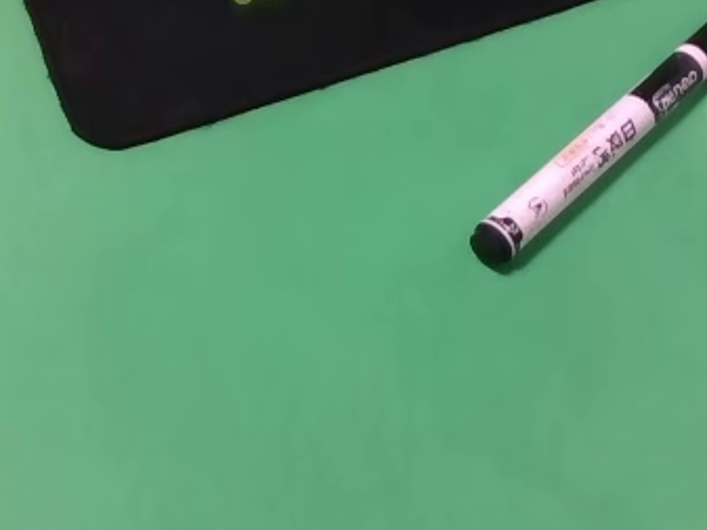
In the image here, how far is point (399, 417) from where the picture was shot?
38.9 cm

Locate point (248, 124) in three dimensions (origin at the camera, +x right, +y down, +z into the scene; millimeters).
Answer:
(-37, -49, 447)

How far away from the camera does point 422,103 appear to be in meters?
0.45

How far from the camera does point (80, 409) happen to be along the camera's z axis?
388mm

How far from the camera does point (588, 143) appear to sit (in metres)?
0.43

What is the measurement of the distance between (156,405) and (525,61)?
186mm

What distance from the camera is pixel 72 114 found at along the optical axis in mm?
447

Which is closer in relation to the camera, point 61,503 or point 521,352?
point 61,503

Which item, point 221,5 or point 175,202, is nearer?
point 175,202

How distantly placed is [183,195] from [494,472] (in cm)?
14.0

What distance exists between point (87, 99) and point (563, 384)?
0.635 feet

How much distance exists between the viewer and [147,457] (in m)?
0.38

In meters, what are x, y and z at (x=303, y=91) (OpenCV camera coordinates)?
(-0.018, -0.062, 0.455)

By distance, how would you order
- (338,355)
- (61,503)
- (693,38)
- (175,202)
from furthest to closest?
(693,38) → (175,202) → (338,355) → (61,503)

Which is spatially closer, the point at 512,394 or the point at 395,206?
the point at 512,394

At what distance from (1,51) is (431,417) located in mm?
209

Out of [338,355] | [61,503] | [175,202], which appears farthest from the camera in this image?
[175,202]

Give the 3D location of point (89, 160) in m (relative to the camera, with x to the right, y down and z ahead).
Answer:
(-0.091, -0.036, 0.438)

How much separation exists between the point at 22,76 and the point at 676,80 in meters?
0.23

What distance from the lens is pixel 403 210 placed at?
429 millimetres

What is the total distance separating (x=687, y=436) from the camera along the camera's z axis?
388 millimetres

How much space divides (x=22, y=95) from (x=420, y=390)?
180mm

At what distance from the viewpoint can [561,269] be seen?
1.371ft
